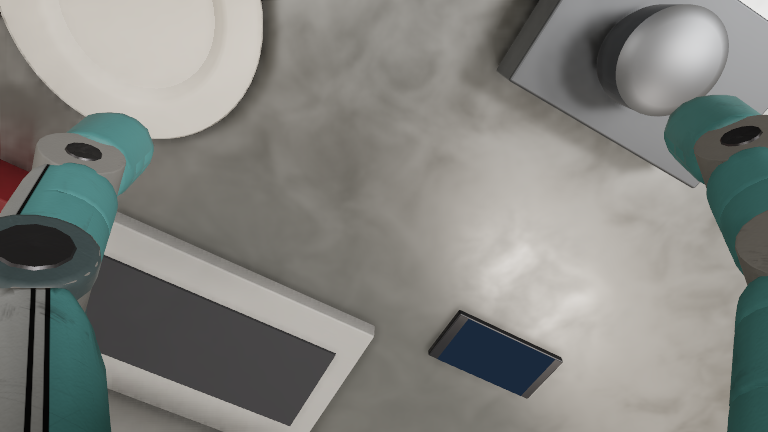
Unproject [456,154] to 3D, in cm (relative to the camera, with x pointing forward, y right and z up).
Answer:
(38.1, 6.3, 5.3)

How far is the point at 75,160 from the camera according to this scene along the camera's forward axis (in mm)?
111

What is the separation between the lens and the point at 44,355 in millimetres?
67

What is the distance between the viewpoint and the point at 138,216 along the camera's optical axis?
0.421 metres

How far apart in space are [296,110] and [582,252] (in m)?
0.295

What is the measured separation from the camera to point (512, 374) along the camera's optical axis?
47.7cm

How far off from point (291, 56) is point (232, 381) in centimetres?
34.8

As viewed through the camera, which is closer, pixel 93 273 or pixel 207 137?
pixel 93 273

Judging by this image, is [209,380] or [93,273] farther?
[209,380]

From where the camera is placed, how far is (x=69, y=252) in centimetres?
8.5

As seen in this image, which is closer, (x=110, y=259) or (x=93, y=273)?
(x=93, y=273)

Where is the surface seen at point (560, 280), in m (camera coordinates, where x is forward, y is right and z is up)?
(0.433, 0.174, -0.064)

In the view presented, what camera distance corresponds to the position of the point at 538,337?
1.524 feet

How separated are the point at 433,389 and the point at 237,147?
34.0 centimetres

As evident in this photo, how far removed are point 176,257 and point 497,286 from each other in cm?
31.4

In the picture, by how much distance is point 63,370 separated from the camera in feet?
0.220

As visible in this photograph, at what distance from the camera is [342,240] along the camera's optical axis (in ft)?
1.389

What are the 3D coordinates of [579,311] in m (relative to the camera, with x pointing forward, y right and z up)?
(0.448, 0.200, -0.097)

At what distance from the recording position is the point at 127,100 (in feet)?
1.181

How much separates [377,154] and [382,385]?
0.276 meters

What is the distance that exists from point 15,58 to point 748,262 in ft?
1.591

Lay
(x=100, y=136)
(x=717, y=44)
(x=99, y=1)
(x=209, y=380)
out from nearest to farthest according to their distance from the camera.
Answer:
1. (x=100, y=136)
2. (x=717, y=44)
3. (x=99, y=1)
4. (x=209, y=380)

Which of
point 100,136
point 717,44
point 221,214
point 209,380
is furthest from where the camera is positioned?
point 209,380
